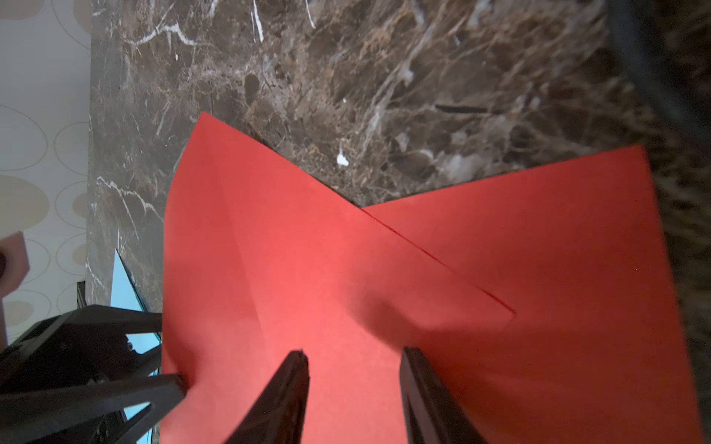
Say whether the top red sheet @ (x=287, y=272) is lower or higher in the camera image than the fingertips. Higher
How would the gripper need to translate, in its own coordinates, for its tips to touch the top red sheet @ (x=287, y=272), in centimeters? Left by 3.7 cm / up by 0.5 cm / forward by 4.6 cm
